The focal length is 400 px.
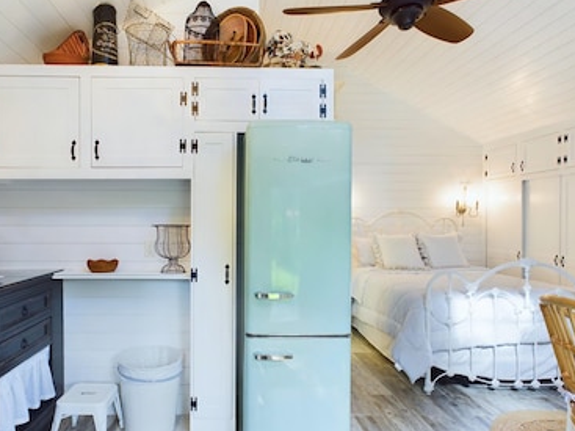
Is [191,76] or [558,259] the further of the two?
[558,259]

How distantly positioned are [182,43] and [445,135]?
4268mm

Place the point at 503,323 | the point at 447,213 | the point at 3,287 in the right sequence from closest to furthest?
the point at 3,287 → the point at 503,323 → the point at 447,213

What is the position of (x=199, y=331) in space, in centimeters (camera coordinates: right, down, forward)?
(-53, 69, 227)

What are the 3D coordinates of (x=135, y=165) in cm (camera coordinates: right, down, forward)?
(-91, -30, 226)

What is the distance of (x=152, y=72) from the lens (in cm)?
230

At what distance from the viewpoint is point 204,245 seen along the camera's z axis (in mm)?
2294

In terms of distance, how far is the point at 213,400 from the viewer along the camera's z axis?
7.46 feet

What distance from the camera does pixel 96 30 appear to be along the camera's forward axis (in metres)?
2.36

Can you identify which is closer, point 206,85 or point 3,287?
point 3,287

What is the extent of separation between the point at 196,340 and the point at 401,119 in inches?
170

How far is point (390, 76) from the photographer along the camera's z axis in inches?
200

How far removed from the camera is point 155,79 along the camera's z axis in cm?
230

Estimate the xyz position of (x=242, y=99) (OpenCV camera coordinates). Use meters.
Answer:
(-0.29, -0.68, 2.37)

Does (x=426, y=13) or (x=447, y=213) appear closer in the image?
(x=426, y=13)

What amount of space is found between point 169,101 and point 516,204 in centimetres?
452

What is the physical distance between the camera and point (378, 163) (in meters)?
5.48

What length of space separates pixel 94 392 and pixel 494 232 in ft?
16.7

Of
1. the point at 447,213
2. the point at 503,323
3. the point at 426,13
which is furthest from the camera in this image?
the point at 447,213

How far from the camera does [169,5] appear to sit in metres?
2.73

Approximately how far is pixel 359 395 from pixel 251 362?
145cm

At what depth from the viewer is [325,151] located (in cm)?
208

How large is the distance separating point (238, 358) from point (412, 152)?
13.4 ft
